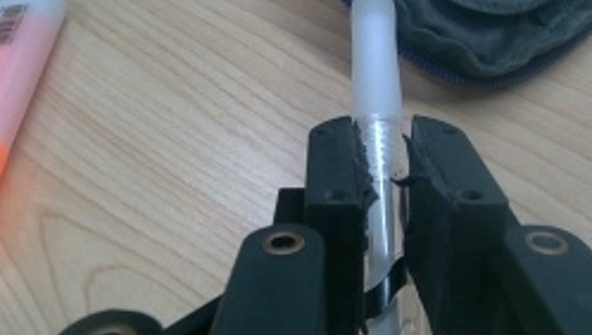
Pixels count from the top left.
**How far off is the translucent pen @ [374, 60] from whoever took this picture, in centimeters? No need to be exact. Return JSON.**
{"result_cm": 12}

**Where along the depth axis is the surface at [196, 172], counting from the camera, in centimeters? No need to be exact. Return JSON.**
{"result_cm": 16}

**How far would I have to move to get from the surface at [381, 331] to the translucent pen @ [374, 60] in a straight line, in centimeters? No need to be exact. Return JSON.**
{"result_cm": 6}

